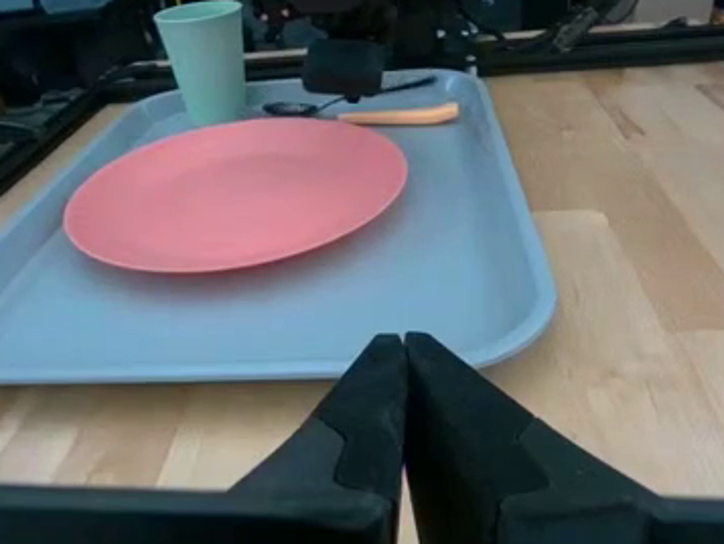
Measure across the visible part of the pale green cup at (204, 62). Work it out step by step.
Real size ≈ 6.6 cm
Edges: (173, 68), (243, 56)
Size in the image = √((243 - 173)² + (68 - 56)²) = 71 px
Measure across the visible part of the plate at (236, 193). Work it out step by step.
Real size ≈ 23.9 cm
Edges: (66, 226), (407, 164)
Size in the image = √((407 - 66)² + (226 - 164)²) = 347 px
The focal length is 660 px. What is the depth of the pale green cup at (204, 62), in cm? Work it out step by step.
Distance = focal length · real size / size in the image = 660 · 6.6 / 71 = 61.4 cm
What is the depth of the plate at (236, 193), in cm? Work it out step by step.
Distance = focal length · real size / size in the image = 660 · 23.9 / 347 = 45.5 cm
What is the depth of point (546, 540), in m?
0.049
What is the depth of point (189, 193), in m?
0.507
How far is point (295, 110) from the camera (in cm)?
64.9
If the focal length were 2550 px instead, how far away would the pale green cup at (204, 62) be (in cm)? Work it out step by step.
Distance = focal length · real size / size in the image = 2550 · 6.6 / 71 = 237.0 cm
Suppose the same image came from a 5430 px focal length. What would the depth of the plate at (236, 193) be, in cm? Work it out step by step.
Distance = focal length · real size / size in the image = 5430 · 23.9 / 347 = 374.0 cm
